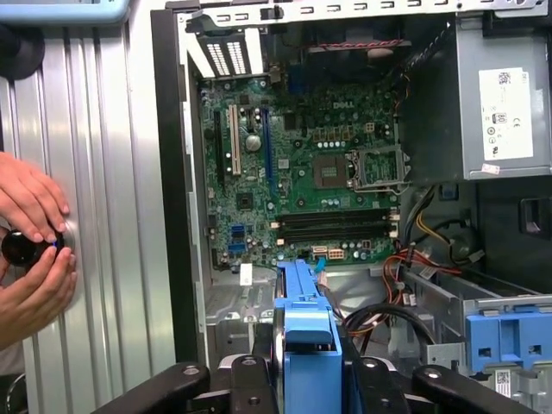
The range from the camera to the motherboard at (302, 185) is 0.43 m.
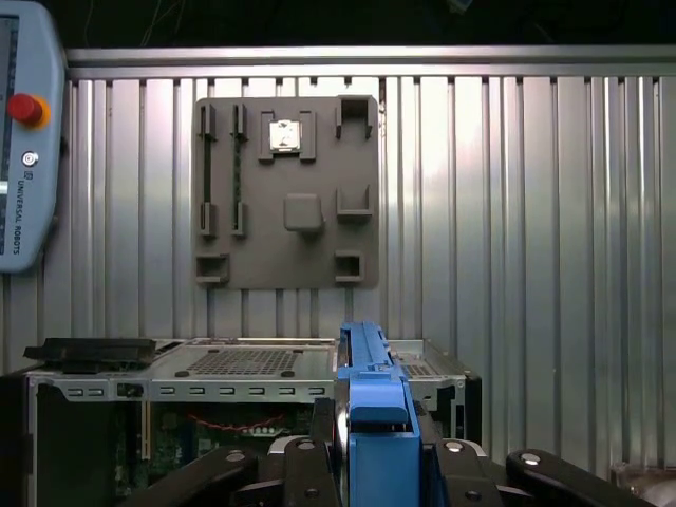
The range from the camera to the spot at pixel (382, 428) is 0.12 m.
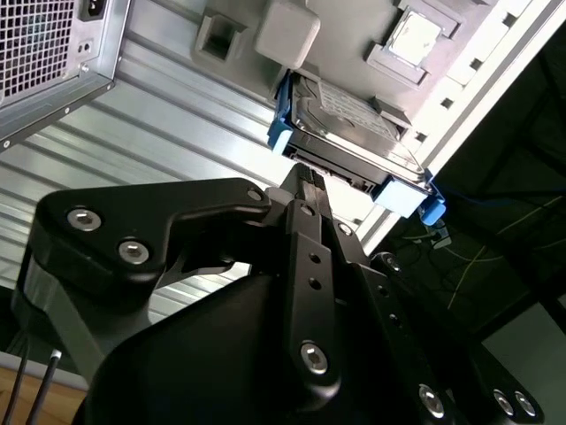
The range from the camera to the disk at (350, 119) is 0.24 m.
